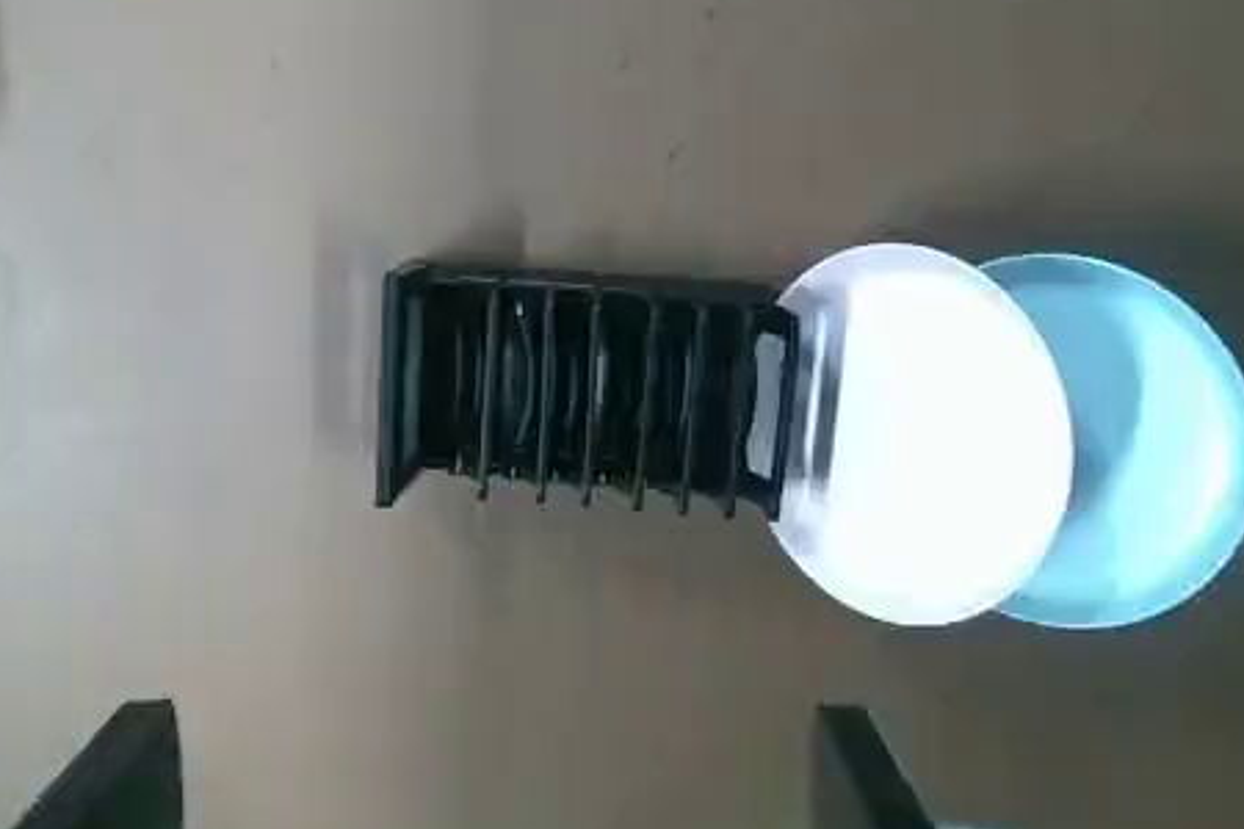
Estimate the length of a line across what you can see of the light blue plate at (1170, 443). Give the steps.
Real size ≈ 16.9 cm
Edge pixels: (1117, 266), (1137, 620)
Size in pixels = √((1137 − 1117)² + (620 − 266)²) = 355 px
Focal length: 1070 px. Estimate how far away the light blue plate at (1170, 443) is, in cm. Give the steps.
Depth = focal length × real size ÷ size in pixels = 1070 × 16.9 ÷ 355 = 50.9 cm
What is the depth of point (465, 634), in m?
0.636
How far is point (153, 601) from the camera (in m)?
0.641
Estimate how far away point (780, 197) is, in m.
0.588
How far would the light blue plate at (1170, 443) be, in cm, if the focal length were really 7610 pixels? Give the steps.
Depth = focal length × real size ÷ size in pixels = 7610 × 16.9 ÷ 355 = 362.3 cm
